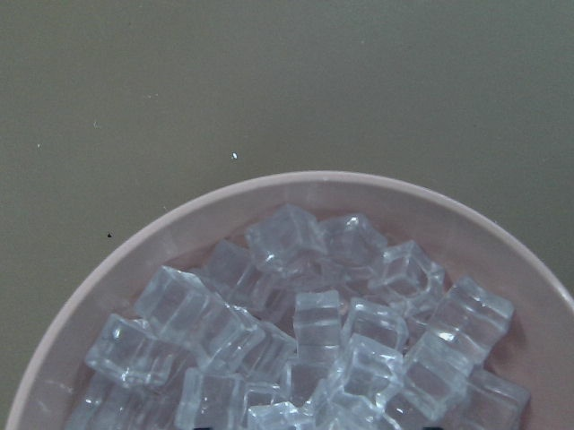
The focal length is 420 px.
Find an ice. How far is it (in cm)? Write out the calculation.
Location: (126, 353)
Edges: (100, 336), (167, 374)
Span in pixels = sqrt((167 - 100)^2 + (374 - 336)^2) = 77 px
True span: about 3.1 cm
Depth = focal length * true span / span in pixels = 420 * 3.1 / 77 = 16.9 cm
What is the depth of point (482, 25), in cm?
25.7
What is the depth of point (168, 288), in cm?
16.3
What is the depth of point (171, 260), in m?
0.166
